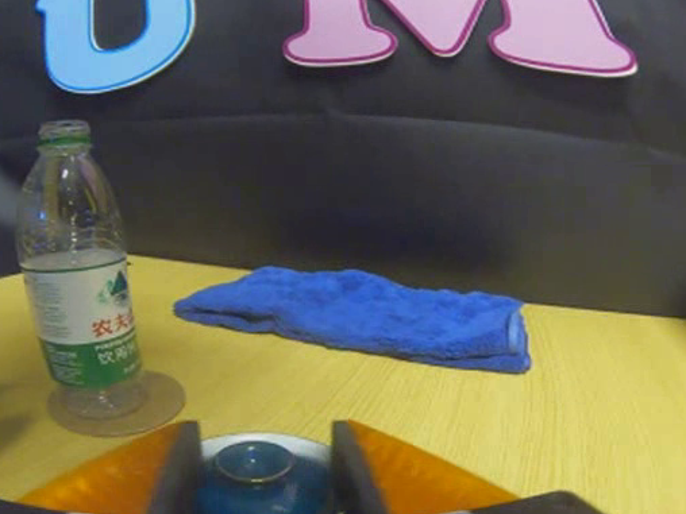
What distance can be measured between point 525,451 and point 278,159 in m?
0.433

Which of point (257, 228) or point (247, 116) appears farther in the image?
point (257, 228)

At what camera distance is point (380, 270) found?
0.516 m

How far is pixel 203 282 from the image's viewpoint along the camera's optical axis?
50.6 centimetres

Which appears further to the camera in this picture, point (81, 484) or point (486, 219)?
point (486, 219)

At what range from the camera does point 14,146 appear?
0.523 metres

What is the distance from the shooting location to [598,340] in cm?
36.9

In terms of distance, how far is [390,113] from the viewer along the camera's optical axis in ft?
1.397

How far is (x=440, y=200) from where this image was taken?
45.6 centimetres

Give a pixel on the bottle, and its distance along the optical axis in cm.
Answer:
(80,282), 18.0 cm

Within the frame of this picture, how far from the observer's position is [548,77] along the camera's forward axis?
1.156 feet

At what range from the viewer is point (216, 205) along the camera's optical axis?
1.775ft

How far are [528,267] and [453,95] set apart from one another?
0.240 meters

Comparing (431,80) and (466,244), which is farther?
(466,244)

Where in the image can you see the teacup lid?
(259, 489)

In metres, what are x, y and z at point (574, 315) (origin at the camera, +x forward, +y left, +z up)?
(0.444, -0.300, -0.071)

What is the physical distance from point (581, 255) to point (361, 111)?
32.2cm

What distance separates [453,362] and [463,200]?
0.218m

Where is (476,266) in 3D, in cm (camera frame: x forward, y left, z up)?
(47.7, -16.3, -1.0)
